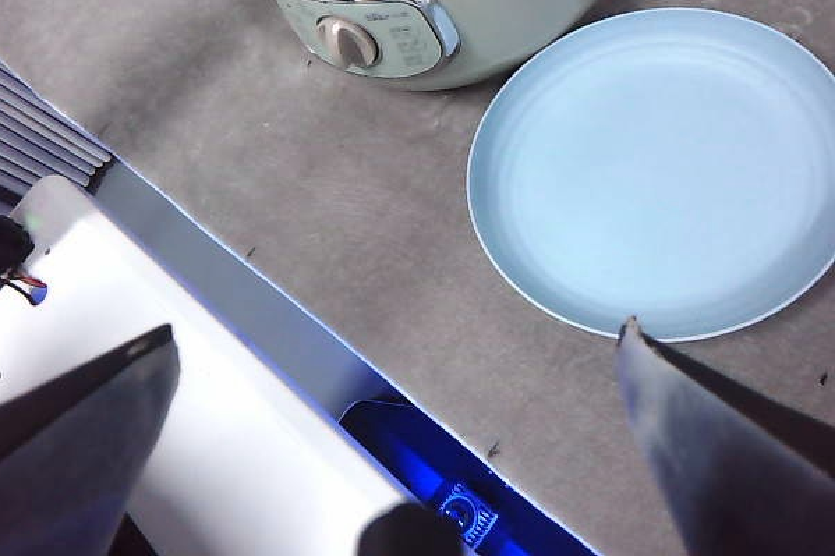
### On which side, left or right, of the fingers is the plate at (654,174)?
Right.

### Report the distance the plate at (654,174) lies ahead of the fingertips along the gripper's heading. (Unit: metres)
0.228 metres.

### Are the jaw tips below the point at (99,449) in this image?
No.

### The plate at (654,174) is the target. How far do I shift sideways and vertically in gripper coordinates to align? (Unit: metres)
Right by 0.145 metres, down by 0.034 metres.

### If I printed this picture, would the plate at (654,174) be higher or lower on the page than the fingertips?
Higher.

